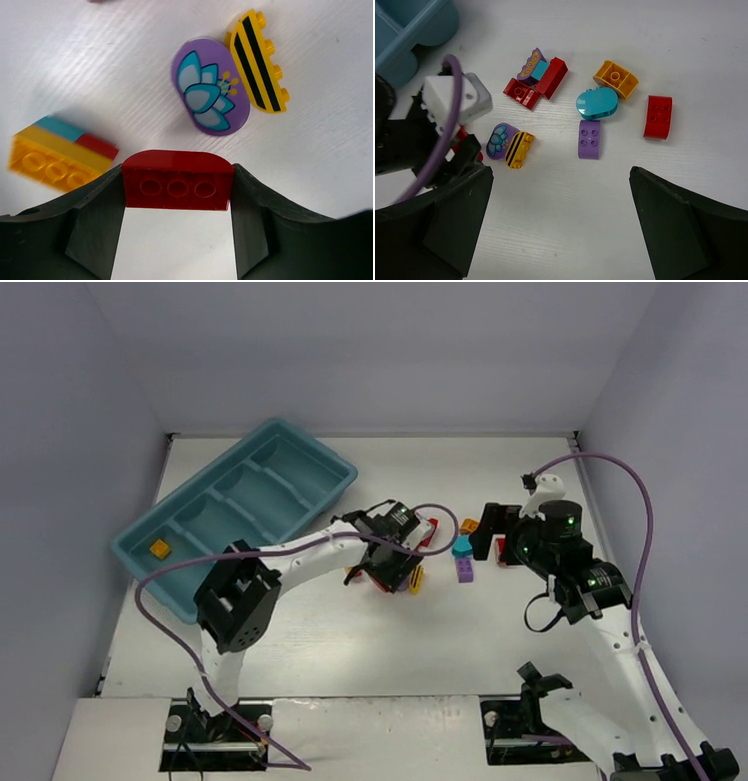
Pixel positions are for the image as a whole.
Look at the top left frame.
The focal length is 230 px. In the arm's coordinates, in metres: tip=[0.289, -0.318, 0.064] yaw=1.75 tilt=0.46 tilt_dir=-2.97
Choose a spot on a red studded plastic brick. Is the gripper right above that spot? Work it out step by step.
Red studded plastic brick: pixel (176, 187)
Going straight down, the gripper lands at: (175, 169)
Gap right in the picture ≈ 0.001 m
Gap up in the picture ≈ 0.002 m
Picture right, in the arm's axes = (cos(yaw), sin(yaw)) = (cos(1.75), sin(1.75)) = (-0.178, 0.984)
Picture up, in the arm's axes = (-sin(yaw), cos(yaw)) = (-0.984, -0.178)
Move = gap right * picture right + gap up * picture up = 0.001 * (-0.178, 0.984) + 0.002 * (-0.984, -0.178) = (-0.002, 0.001) m
New position = tip + move = (0.289, -0.318) + (-0.002, 0.001) = (0.287, -0.317) m
Distance to move = sqrt((-0.002)^2 + 0.001^2) = 0.002 m
Lined up (within 0.02 m)? 0.002 < 0.02, so yes
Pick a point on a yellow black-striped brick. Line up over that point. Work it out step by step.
Yellow black-striped brick: pixel (257, 61)
Going straight down, the gripper lands at: (175, 169)
Gap right in the picture ≈ 0.047 m
Gap up in the picture ≈ 0.066 m
Picture right, in the arm's axes = (cos(yaw), sin(yaw)) = (cos(1.75), sin(1.75)) = (-0.178, 0.984)
Picture up, in the arm's axes = (-sin(yaw), cos(yaw)) = (-0.984, -0.178)
Move = gap right * picture right + gap up * picture up = 0.047 * (-0.178, 0.984) + 0.066 * (-0.984, -0.178) = (-0.073, 0.034) m
New position = tip + move = (0.289, -0.318) + (-0.073, 0.034) = (0.216, -0.284) m
Distance to move = sqrt((-0.073)^2 + 0.034^2) = 0.081 m
Lined up before moving (within 0.02 m)? 0.081 >= 0.02, so no
